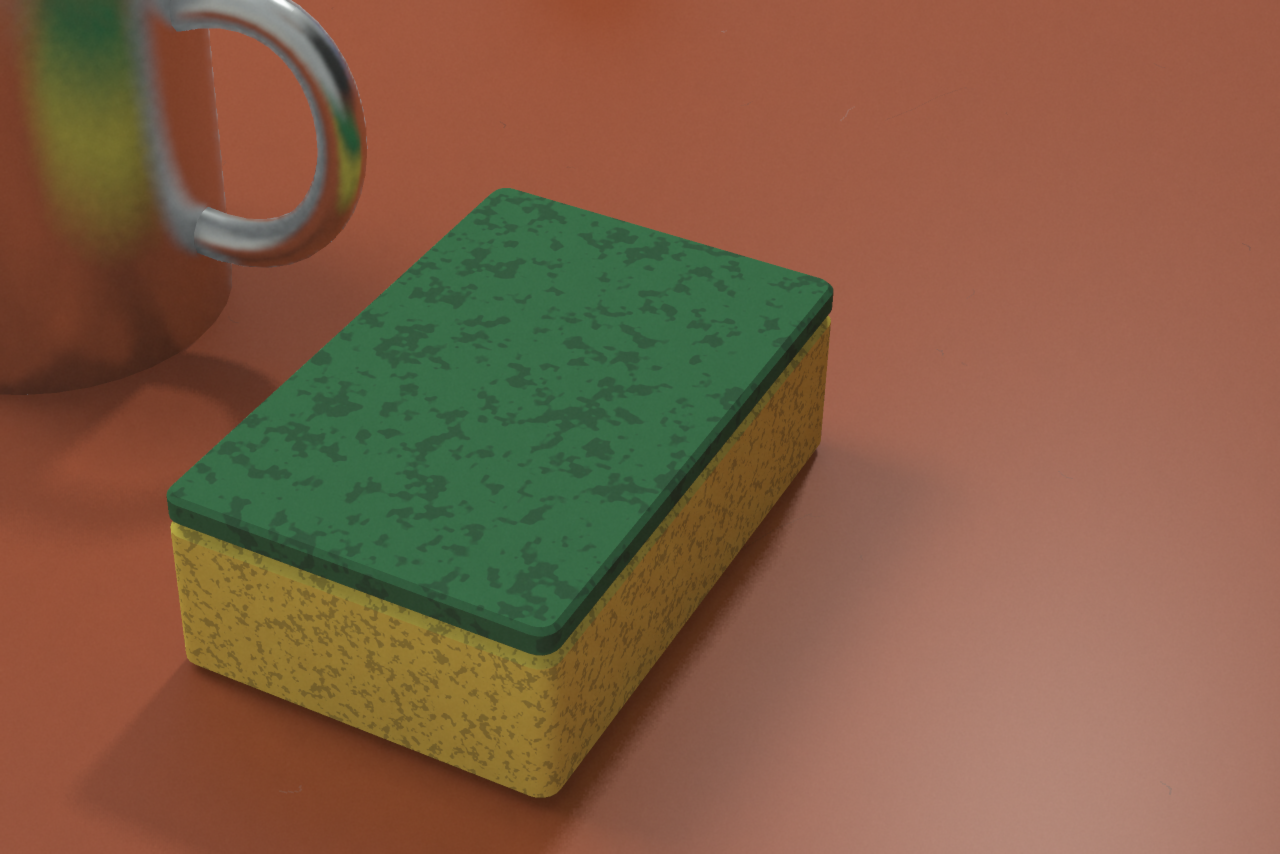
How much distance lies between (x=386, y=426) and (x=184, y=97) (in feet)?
0.321

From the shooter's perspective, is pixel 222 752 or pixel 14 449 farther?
pixel 14 449

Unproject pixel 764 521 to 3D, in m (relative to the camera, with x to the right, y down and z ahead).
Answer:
(0.024, 0.018, 0.454)

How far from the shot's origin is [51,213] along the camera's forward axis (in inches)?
18.03

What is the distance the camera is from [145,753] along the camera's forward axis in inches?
15.79

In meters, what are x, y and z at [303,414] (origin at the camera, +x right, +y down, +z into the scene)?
(-0.059, -0.002, 0.414)

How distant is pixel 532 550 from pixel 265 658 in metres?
0.054

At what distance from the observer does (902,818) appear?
1.289 feet

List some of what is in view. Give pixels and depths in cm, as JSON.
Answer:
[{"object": "mug", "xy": [143, 179], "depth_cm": 46.6}]

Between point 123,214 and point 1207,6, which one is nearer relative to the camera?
point 123,214

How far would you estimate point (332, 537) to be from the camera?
1.270 ft

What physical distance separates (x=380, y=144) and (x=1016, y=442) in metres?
0.177

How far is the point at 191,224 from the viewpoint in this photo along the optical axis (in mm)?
484

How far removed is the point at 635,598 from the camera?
1.310 ft

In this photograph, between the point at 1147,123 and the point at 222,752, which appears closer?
the point at 222,752

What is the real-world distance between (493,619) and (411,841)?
42 mm

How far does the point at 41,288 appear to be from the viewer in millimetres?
467

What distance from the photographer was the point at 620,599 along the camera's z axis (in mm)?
393
